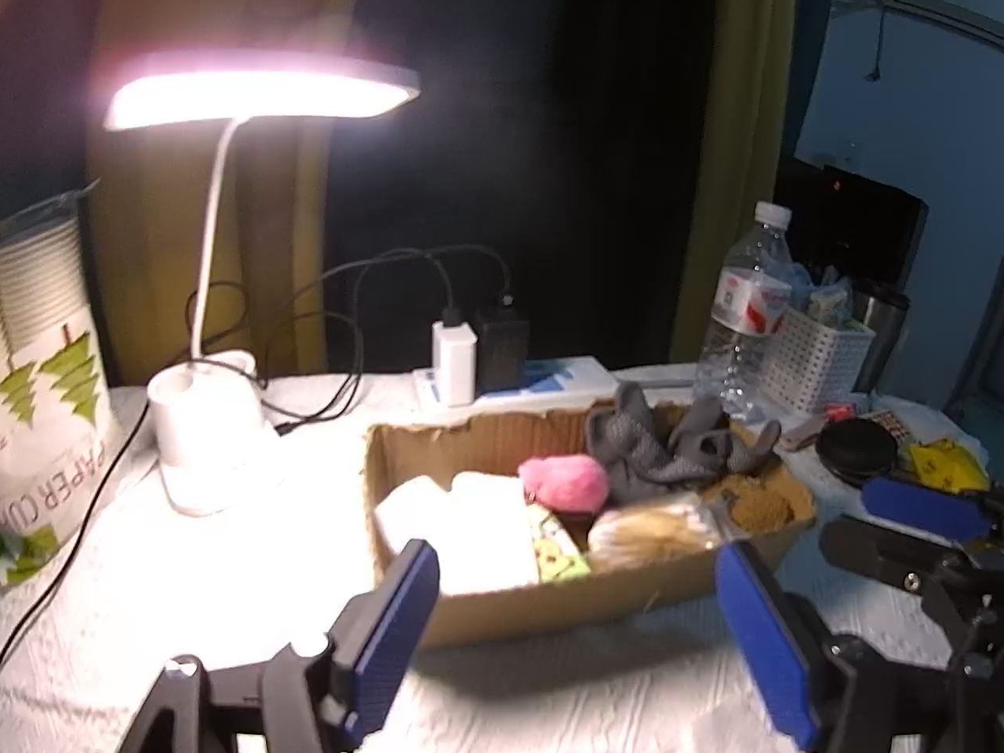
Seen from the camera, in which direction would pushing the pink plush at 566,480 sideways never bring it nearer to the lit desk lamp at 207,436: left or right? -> right
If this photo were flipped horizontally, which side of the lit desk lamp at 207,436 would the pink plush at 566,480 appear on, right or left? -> left
